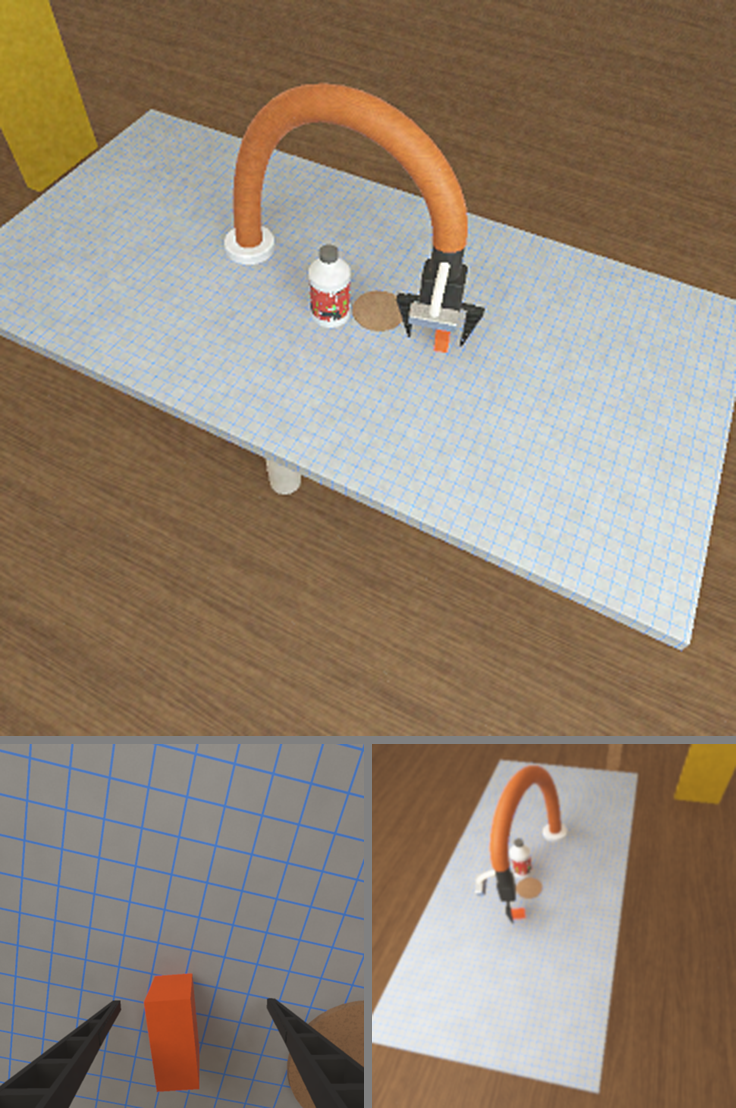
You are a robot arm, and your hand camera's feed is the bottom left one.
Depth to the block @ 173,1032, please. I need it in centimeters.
12.1
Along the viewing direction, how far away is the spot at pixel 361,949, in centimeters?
13.4
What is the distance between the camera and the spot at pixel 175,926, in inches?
5.5
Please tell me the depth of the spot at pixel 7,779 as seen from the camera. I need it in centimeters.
12.9
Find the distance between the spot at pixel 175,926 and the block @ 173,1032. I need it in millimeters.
55
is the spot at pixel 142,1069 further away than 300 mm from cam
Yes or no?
no
